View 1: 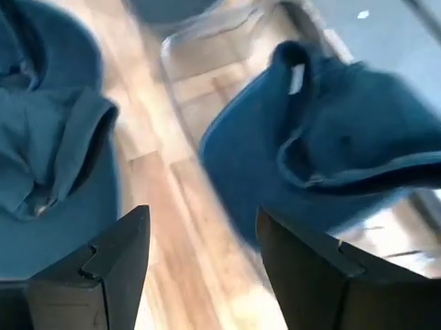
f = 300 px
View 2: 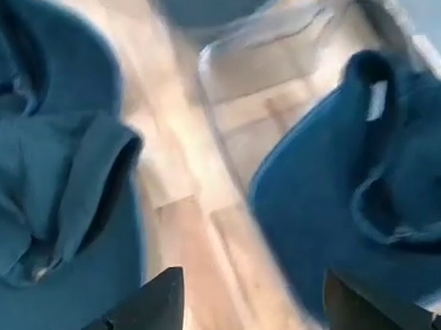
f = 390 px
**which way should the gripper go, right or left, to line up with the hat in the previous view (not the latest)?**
Right.

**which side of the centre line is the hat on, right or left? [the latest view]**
Right.

